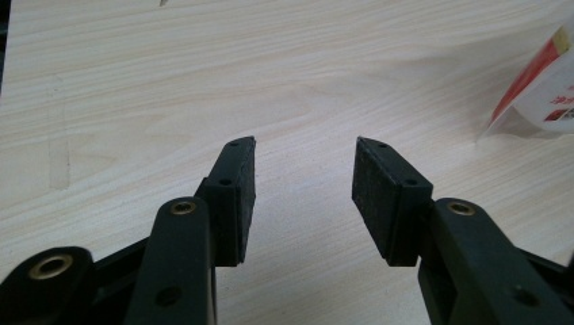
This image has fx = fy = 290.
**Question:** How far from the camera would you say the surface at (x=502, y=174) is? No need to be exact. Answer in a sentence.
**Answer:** Its depth is about 17 cm.

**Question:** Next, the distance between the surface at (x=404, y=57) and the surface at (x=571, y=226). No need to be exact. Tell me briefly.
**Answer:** About 14 cm.

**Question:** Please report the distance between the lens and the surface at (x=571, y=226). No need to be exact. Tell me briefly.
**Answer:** 15 cm.

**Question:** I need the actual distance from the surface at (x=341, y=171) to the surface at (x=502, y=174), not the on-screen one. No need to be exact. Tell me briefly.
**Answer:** roughly 9 cm

